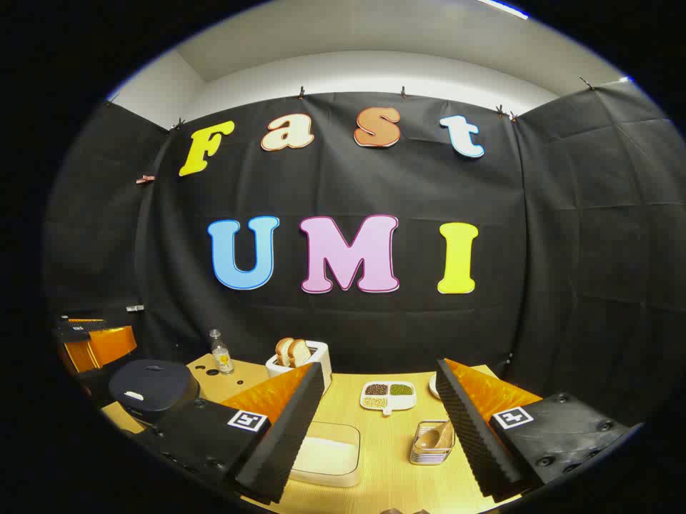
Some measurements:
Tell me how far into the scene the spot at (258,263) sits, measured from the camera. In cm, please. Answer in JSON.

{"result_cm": 84.4}

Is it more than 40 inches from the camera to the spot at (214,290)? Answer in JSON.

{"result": false}

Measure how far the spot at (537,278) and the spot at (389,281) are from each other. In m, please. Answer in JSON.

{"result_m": 0.677}

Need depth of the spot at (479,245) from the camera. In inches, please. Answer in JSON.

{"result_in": 32.0}

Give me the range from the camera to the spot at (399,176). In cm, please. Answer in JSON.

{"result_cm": 83.7}

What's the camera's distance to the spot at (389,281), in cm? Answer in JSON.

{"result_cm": 81.9}

